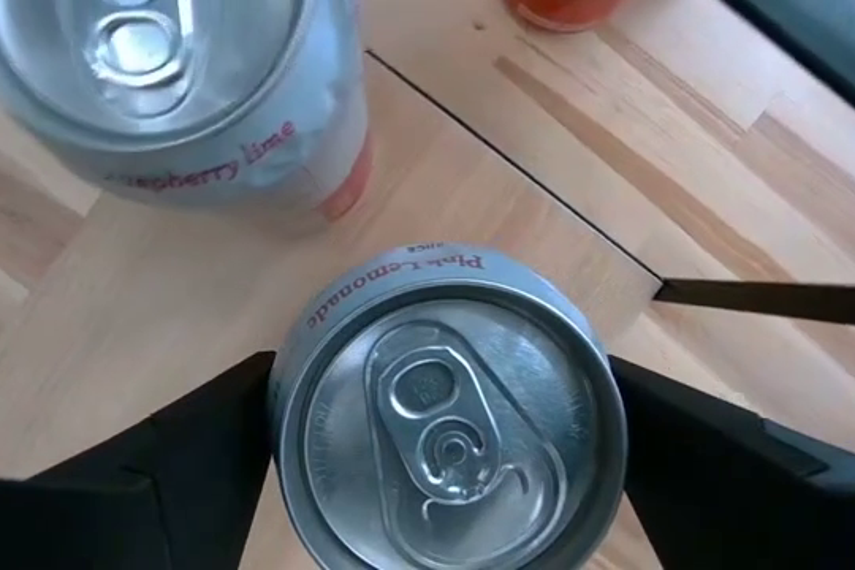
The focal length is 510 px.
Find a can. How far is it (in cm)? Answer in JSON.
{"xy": [447, 414], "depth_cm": 8.3}
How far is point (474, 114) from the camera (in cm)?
24.4
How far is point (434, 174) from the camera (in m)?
0.20
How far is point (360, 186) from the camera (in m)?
0.18
